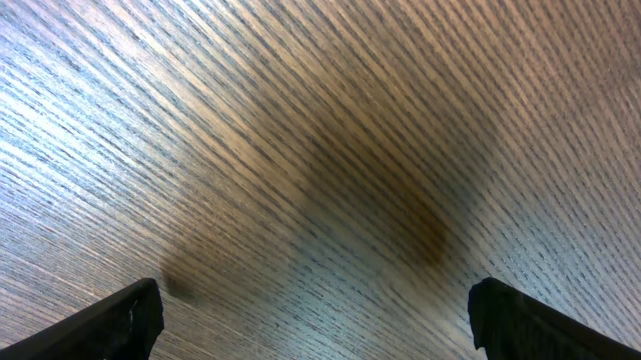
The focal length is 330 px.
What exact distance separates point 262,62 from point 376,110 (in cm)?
3.1

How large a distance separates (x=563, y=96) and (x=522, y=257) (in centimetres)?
5.2

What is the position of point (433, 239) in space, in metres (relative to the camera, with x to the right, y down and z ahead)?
(0.034, 0.018, 0.101)

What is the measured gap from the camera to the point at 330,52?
0.08 metres

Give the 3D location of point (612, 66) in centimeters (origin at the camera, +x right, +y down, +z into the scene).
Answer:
(7.5, -3.0, 8.4)

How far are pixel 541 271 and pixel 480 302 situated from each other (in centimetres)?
3.2

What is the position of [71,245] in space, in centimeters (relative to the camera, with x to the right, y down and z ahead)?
(-7.3, 1.9, 9.3)

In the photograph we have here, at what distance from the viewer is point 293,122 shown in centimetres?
8.4

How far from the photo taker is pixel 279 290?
4.11 inches

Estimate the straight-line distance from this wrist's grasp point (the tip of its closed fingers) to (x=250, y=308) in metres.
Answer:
0.03

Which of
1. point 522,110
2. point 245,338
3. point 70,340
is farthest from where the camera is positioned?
point 245,338

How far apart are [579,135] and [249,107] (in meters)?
0.09

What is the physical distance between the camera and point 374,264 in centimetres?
10.3

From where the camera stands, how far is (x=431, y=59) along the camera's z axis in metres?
0.08

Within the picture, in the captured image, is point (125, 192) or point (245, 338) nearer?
point (125, 192)

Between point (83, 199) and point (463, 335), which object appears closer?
point (83, 199)

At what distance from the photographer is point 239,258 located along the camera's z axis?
3.88 inches

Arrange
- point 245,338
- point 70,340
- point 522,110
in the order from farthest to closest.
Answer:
point 245,338 > point 522,110 > point 70,340

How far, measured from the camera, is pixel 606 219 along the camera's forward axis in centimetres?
10.2

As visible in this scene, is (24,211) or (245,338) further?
(245,338)

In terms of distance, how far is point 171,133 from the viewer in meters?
0.08

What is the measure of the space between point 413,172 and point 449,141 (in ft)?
0.04

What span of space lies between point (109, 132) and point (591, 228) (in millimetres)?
145

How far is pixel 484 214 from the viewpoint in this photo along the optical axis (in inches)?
3.88

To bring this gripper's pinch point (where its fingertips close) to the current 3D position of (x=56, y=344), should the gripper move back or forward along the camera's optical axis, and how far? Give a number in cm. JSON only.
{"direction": "back", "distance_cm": 3.6}

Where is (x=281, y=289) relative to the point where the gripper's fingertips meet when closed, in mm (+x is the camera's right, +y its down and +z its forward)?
(-12, 1, 9)

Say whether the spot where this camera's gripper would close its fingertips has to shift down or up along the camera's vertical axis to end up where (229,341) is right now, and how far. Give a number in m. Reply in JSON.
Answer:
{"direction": "down", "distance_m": 0.022}
